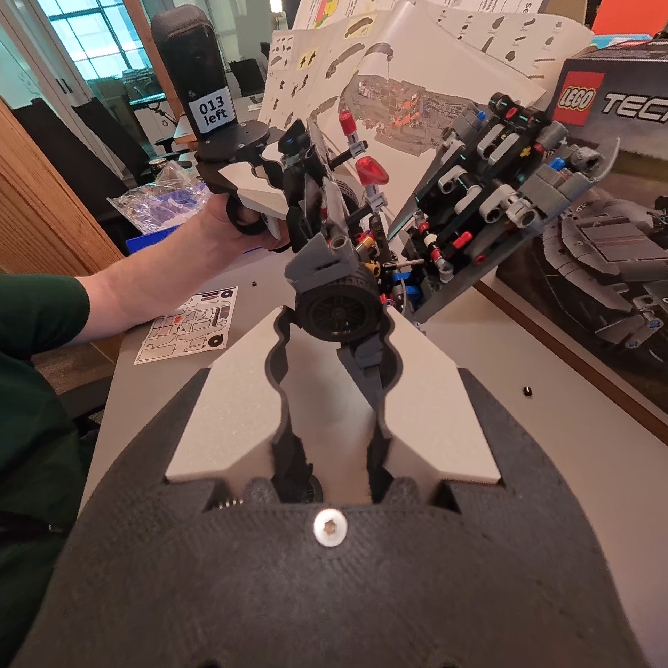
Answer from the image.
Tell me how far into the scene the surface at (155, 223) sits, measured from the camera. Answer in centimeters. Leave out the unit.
62.5
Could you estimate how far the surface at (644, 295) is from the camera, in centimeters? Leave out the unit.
27.2
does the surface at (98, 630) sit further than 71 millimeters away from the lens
no
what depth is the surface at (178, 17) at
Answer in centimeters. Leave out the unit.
20.8
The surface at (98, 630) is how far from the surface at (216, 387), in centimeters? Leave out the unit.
5.1
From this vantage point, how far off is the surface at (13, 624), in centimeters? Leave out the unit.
30.3
